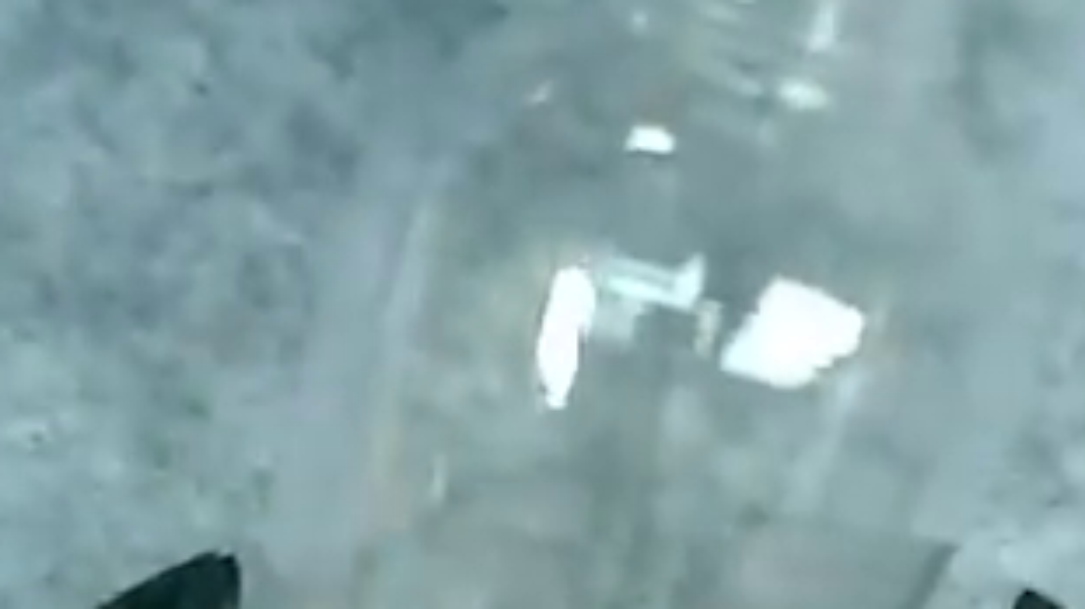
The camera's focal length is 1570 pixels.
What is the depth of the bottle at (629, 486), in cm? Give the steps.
Real size ≈ 5.1 cm
Opposite edges: (309, 397), (936, 573)
Size in pixels = √((936 − 309)² + (573 − 397)²) = 651 px
Depth = focal length × real size ÷ size in pixels = 1570 × 5.1 ÷ 651 = 12.3 cm
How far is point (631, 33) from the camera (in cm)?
10.8
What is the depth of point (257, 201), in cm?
11.8
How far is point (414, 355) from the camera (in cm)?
12.1
